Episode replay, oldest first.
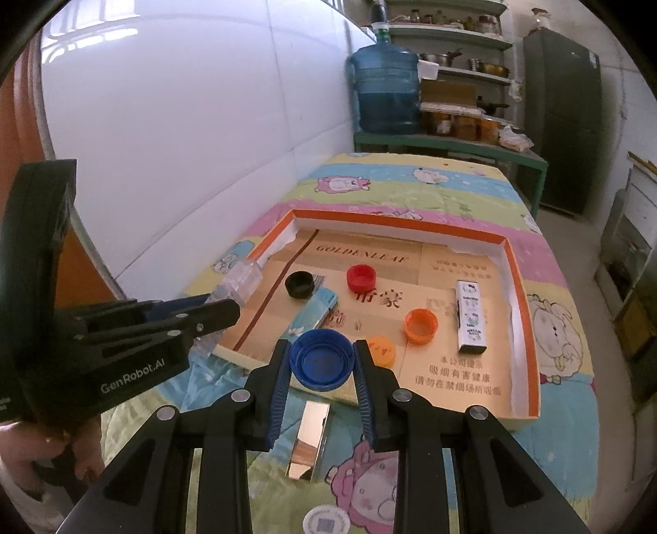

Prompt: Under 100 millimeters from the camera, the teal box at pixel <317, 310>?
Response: no

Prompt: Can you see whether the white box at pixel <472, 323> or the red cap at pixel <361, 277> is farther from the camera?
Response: the red cap

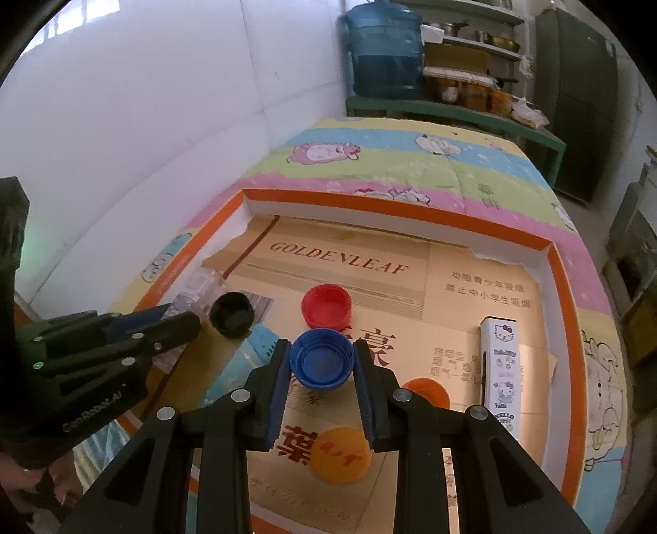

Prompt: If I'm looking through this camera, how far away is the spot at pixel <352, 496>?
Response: 92 millimeters

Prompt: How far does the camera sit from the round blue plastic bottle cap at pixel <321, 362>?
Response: 112 millimeters

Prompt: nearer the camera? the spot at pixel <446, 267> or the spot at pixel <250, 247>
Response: the spot at pixel <446, 267>

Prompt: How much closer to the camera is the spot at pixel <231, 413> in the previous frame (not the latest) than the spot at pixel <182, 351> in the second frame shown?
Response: 91 millimeters

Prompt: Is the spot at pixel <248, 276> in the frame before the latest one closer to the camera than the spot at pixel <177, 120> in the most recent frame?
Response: yes

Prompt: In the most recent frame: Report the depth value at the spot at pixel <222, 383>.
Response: 126 millimeters

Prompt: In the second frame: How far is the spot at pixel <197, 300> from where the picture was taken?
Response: 153 millimeters

